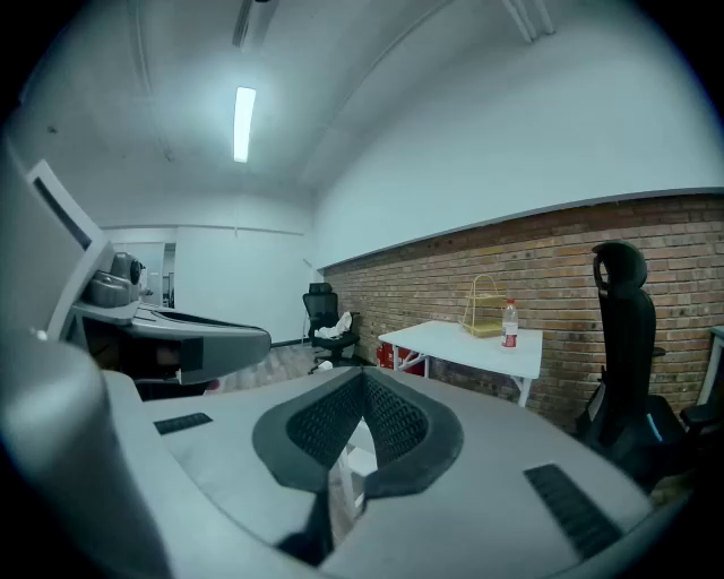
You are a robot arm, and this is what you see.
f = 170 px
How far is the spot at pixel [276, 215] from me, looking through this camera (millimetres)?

2900 millimetres

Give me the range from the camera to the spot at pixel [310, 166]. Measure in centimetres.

253.2 centimetres

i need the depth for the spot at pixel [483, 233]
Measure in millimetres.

980 millimetres

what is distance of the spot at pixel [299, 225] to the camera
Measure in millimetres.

3123 millimetres

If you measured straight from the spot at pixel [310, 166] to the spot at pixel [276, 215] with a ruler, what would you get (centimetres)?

108.3 centimetres

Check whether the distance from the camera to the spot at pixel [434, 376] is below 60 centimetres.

no

